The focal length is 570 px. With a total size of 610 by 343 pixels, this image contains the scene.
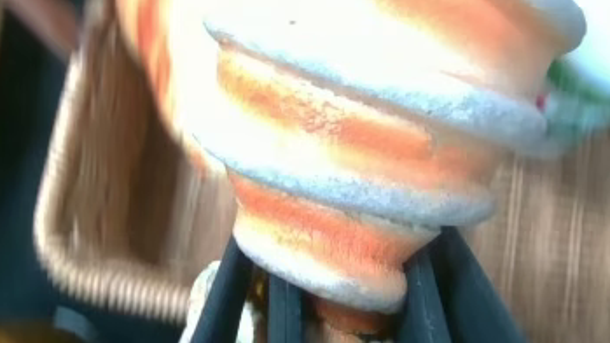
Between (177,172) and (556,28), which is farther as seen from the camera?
(177,172)

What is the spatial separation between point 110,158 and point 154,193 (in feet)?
0.12

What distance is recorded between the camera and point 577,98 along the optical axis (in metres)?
0.19

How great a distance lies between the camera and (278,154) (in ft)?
0.27

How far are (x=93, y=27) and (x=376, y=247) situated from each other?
0.18m

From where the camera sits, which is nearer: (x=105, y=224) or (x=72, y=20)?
(x=72, y=20)

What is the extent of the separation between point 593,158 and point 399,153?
0.702ft

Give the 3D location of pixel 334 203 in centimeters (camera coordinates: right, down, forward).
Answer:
(0.4, 0.5, 8.0)

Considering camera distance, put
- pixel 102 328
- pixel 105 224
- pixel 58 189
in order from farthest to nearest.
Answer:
pixel 102 328 → pixel 105 224 → pixel 58 189

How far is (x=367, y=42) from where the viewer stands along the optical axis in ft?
0.25

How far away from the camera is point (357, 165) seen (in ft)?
0.26

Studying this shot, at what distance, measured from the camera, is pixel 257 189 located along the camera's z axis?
0.09 meters

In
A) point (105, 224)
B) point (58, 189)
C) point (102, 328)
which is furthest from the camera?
point (102, 328)

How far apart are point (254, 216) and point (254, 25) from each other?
0.03 m

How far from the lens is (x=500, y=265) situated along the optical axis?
0.25 metres

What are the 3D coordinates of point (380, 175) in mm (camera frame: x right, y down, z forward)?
(10, 1, 79)

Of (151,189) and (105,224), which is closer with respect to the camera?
(105,224)

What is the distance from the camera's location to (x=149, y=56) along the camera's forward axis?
0.696 ft

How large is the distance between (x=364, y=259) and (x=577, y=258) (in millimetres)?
204

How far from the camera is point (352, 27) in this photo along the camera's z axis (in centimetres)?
7.8

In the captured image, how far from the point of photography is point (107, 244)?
24.2 centimetres

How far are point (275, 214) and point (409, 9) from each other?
0.112 ft

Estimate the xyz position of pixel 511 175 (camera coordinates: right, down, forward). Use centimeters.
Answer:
(9.3, 0.2, 26.0)
